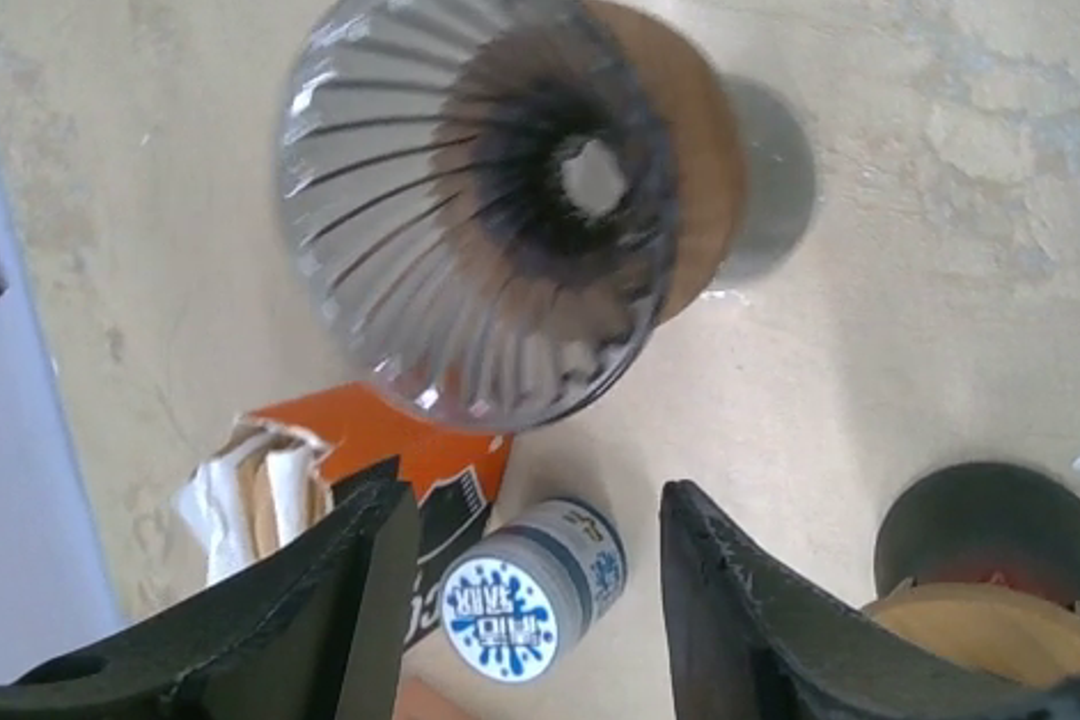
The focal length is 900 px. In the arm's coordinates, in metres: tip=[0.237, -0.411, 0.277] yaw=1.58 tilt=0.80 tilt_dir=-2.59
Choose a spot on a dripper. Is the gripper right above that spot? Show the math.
Dripper: pixel (411, 232)
Spot straight below the gripper: (841, 320)
Offset right in the picture ≈ -0.086 m
Offset up in the picture ≈ 0.040 m
Picture right, in the arm's axes = (cos(yaw), sin(yaw)) = (cos(1.58), sin(1.58)) = (-0.009, 1.000)
Picture up, in the arm's axes = (-sin(yaw), cos(yaw)) = (-1.000, -0.009)
Move = offset right × picture right + offset up × picture up = -0.086 × (-0.009, 1.000) + 0.040 × (-1.000, -0.009) = (-0.039, -0.086) m
New position = tip + move = (0.237, -0.411) + (-0.039, -0.086) = (0.198, -0.497) m
Length of the move = √((-0.039)² + (-0.086)²) = 0.094 m
Lined up (within 0.02 m)? 0.094 ≥ 0.02, so no
